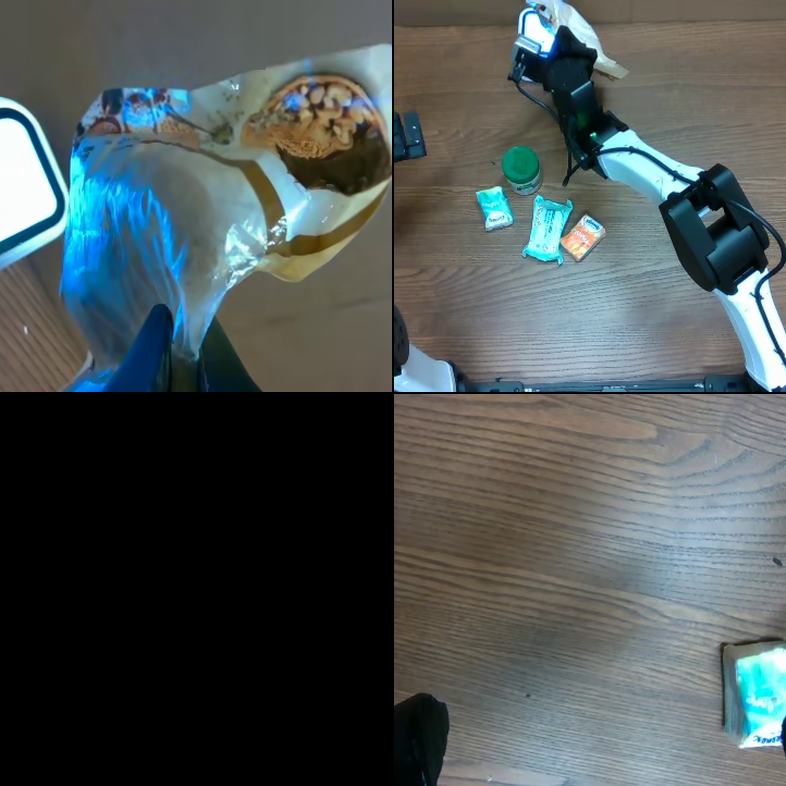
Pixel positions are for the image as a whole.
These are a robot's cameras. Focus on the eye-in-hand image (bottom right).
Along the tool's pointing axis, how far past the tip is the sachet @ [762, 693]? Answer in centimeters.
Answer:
12.2
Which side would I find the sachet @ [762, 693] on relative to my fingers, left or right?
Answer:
right
